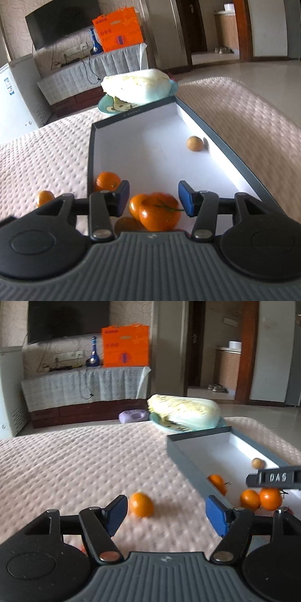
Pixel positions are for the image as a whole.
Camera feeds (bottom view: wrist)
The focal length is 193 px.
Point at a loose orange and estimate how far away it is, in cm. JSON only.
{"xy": [141, 504], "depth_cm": 24.9}
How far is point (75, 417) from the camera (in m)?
1.664
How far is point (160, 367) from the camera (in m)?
2.000
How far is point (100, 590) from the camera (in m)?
0.043
